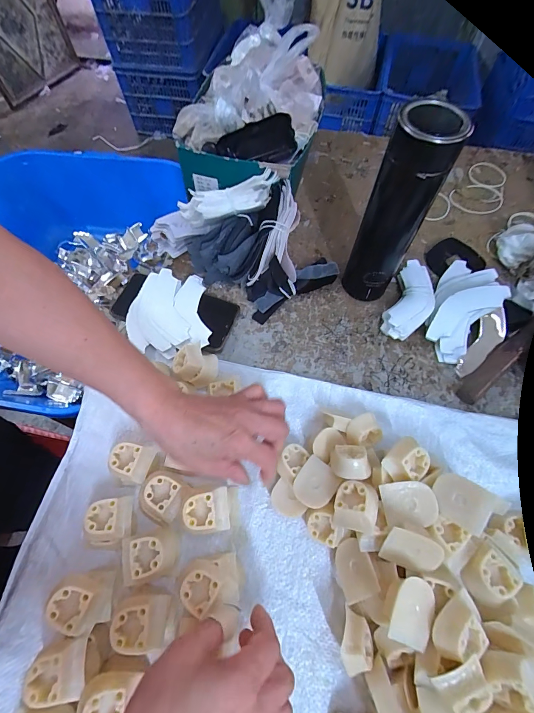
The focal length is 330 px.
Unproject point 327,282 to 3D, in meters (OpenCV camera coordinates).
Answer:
(0.087, -0.107, 0.477)

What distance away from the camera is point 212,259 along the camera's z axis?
17.42 inches

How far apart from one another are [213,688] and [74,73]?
9.308ft

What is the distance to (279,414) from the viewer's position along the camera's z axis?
311mm

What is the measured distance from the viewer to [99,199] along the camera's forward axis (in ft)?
2.714

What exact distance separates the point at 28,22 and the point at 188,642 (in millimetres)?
2775

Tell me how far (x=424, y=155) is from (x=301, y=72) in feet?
1.064

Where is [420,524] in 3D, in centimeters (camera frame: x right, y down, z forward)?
(13.6, 14.9, 29.3)

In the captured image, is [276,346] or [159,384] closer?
[159,384]

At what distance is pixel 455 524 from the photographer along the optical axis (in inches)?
11.84

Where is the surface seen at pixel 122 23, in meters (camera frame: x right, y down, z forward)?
(-0.616, -1.423, 1.411)

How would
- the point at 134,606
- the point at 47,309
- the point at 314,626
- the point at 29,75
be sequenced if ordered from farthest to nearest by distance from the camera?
1. the point at 29,75
2. the point at 314,626
3. the point at 134,606
4. the point at 47,309

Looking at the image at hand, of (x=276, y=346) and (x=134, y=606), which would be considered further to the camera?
(x=276, y=346)

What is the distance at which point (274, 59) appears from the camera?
0.473m

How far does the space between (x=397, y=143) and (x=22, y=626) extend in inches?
22.14

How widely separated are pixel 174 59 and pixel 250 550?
193.6 centimetres

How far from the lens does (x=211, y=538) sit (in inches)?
13.33

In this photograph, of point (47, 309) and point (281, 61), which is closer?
point (47, 309)

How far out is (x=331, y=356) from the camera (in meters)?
0.435

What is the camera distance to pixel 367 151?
62.4cm

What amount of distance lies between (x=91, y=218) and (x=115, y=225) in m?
0.063

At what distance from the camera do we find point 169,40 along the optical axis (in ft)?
4.629

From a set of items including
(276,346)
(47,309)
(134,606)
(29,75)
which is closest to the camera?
(47,309)
